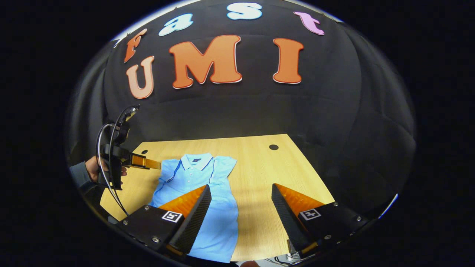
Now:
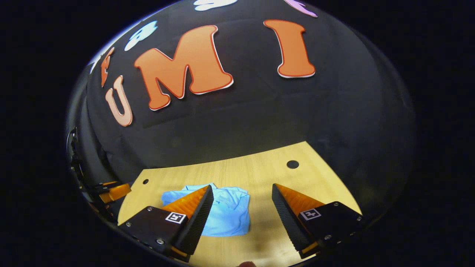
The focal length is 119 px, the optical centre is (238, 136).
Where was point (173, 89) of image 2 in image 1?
[198, 76]
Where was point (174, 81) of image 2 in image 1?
[200, 70]
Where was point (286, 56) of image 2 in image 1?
[281, 67]
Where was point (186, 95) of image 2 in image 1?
[206, 82]
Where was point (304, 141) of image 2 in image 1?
[285, 134]
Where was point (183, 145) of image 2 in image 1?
[190, 121]
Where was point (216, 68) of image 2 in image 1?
[232, 67]
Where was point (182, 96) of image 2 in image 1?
[202, 82]
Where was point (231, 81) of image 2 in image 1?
[240, 79]
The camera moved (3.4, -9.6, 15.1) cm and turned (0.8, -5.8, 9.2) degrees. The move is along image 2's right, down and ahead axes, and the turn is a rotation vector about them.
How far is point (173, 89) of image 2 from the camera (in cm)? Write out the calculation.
Same point in image 1: (198, 76)
Lens distortion: too large to triangulate
Depth ~ 34.7 cm
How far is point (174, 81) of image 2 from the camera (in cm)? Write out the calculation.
Same point in image 1: (200, 70)
Lens distortion: too large to triangulate
Depth ~ 32.9 cm
